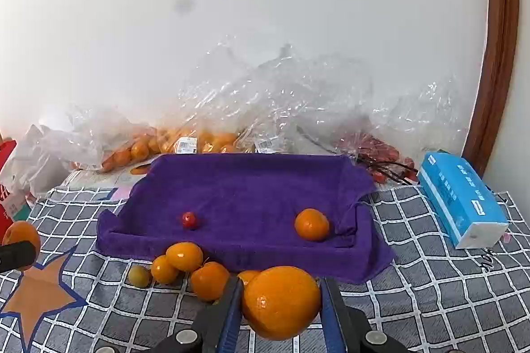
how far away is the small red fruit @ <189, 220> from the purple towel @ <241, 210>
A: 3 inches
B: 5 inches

A

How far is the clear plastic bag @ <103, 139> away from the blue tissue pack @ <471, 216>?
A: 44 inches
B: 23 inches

B

